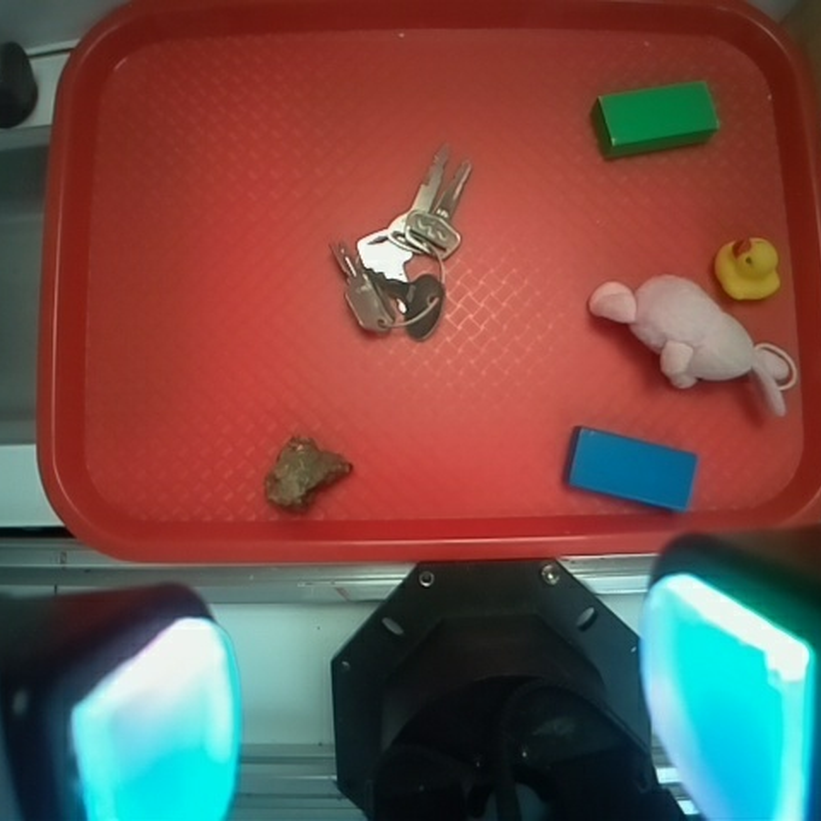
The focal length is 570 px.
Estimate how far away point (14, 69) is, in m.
0.282
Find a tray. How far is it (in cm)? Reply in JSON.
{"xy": [183, 206], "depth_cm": 29.4}
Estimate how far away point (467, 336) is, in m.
0.293
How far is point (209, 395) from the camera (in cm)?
28.9
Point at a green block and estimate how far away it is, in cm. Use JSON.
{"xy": [654, 122], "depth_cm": 28.9}
